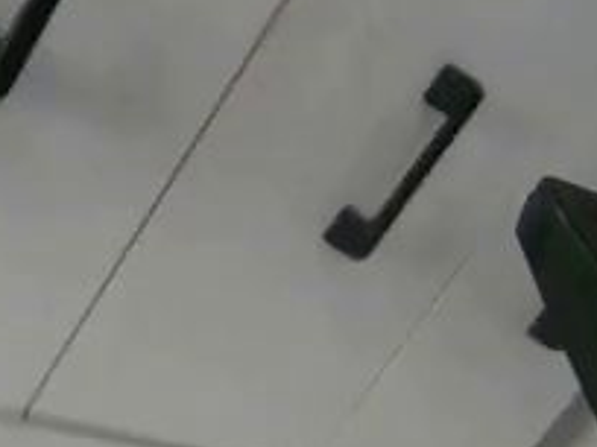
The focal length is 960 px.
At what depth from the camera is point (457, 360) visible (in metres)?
0.56

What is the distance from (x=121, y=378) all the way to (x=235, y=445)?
92 millimetres

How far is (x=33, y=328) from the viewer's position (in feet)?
1.29

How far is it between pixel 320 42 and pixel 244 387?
0.17 m

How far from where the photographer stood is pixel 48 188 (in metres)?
0.37

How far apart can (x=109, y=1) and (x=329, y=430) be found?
280 mm

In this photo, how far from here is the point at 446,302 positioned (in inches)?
21.05

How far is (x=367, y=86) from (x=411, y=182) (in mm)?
56

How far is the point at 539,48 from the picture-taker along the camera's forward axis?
1.587ft

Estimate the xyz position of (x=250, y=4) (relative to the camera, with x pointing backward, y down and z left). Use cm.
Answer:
(-38.3, -8.5, 2.0)

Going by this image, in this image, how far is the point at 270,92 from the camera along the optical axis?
407mm

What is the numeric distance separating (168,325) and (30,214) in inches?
3.73

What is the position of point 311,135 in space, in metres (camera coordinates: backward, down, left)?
(-0.430, -0.037, -0.004)

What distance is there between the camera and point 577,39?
19.52 inches

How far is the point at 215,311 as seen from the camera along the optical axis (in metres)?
0.45

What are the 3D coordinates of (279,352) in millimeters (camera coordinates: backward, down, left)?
(-483, 64, 11)

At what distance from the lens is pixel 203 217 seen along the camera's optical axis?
0.42 m
